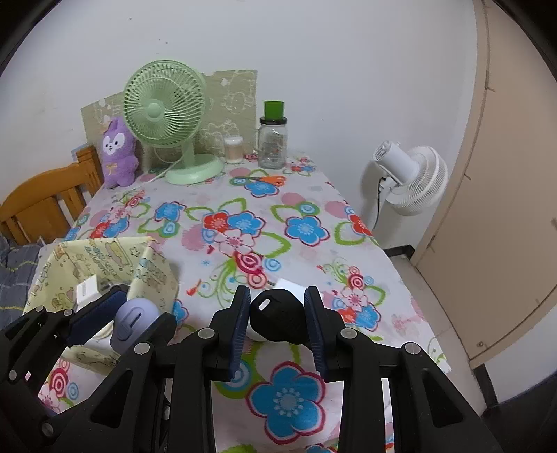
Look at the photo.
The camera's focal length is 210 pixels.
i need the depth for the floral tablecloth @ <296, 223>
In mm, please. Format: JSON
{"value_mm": 399}
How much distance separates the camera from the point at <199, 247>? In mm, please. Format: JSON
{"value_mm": 343}
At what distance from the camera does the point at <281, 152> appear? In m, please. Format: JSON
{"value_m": 0.545}
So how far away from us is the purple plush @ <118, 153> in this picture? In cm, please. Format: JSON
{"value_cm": 45.6}
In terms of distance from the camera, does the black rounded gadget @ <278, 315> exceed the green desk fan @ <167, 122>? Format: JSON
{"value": false}
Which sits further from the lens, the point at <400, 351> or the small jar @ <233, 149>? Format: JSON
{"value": "small jar @ <233, 149>"}
